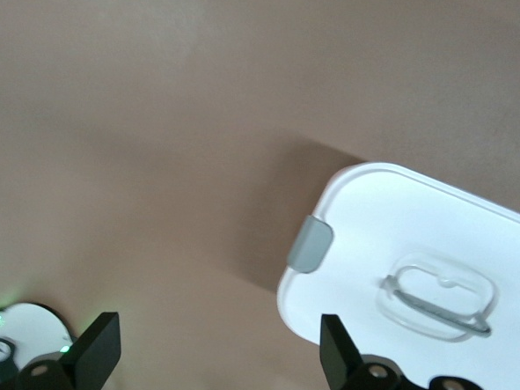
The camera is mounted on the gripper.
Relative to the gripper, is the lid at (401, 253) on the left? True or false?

False.

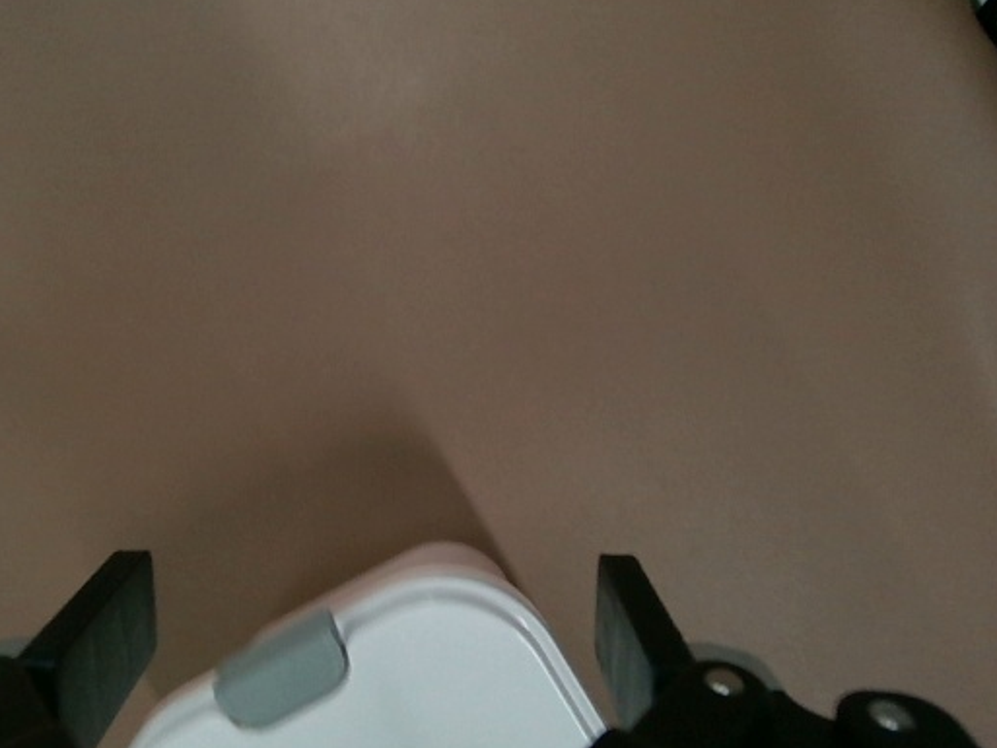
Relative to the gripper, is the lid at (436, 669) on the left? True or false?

False.

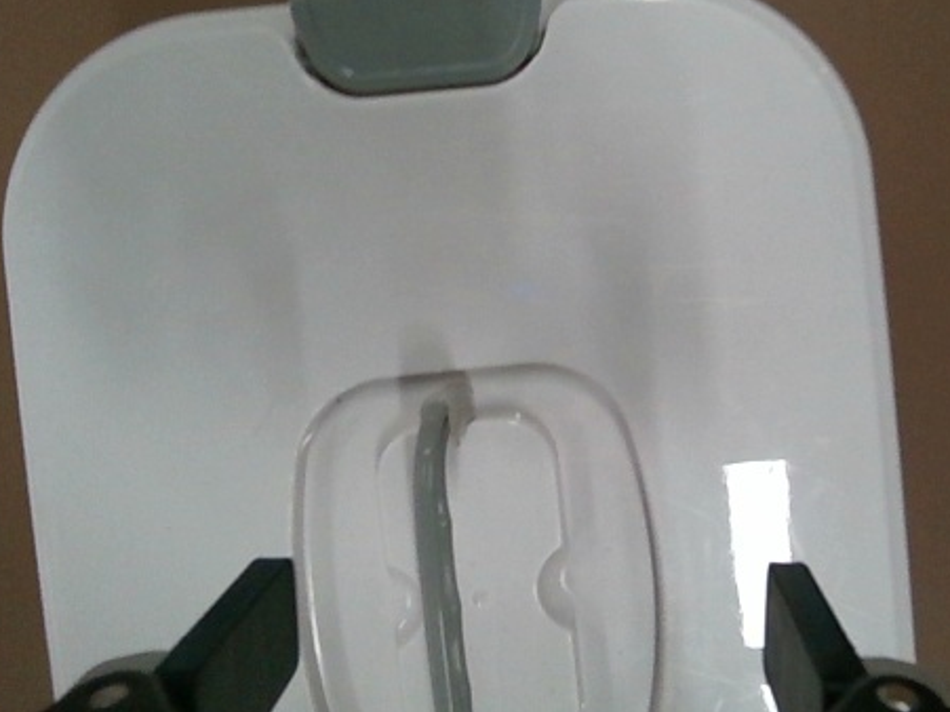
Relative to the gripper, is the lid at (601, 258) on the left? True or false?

False.

